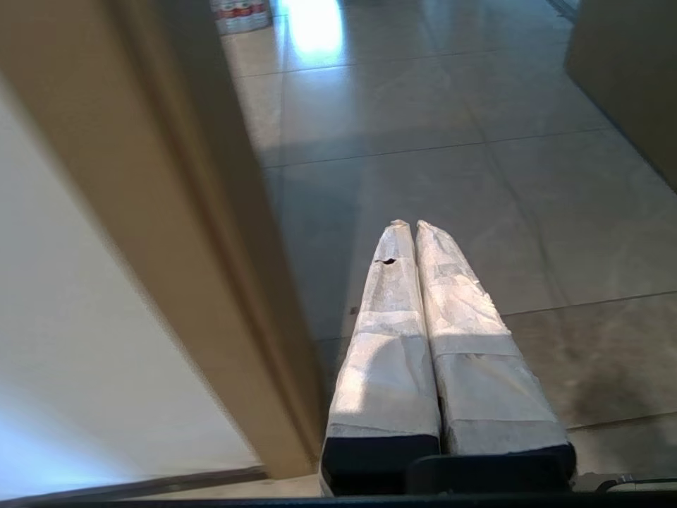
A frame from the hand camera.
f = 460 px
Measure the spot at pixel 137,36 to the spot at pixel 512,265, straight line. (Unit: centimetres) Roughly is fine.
89 centimeters

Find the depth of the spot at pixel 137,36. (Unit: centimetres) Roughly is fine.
27 centimeters

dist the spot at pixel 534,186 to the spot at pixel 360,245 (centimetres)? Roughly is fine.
49 centimeters

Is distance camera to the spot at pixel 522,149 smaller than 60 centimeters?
Nope

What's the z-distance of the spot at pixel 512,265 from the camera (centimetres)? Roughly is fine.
99 centimeters

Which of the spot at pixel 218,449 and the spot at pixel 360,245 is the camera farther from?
The spot at pixel 360,245

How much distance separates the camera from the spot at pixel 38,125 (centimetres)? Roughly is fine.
28 centimeters

